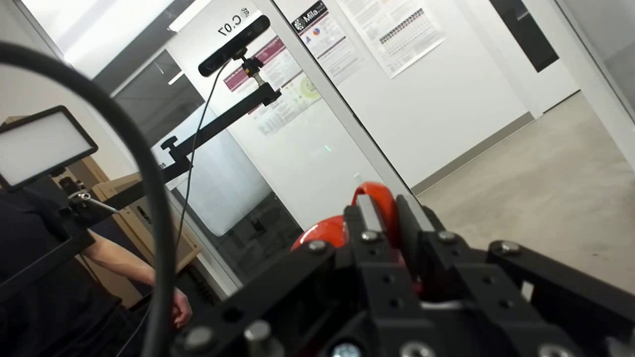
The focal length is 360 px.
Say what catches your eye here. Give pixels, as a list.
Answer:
- red mug (322, 233)

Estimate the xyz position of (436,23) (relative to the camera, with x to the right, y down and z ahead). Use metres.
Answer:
(1.118, -1.449, 3.391)

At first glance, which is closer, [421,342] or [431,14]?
[421,342]

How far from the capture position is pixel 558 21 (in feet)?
5.566

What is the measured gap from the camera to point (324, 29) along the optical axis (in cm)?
349.3

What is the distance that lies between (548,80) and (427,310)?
13.455ft

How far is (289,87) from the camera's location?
326.7 cm

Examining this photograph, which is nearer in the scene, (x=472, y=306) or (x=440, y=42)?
(x=472, y=306)

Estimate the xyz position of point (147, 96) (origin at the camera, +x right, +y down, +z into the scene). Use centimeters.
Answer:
(-153.1, -73.9, 329.6)

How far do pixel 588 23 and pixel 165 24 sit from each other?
2.740m

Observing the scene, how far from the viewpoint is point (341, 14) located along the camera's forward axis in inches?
135.78

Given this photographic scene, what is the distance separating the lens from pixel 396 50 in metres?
3.474

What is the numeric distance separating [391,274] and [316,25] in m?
3.704

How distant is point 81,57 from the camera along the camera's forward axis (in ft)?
9.045

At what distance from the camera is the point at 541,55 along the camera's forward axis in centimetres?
338.4

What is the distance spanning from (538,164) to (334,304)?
3040mm

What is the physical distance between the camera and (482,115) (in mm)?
3556
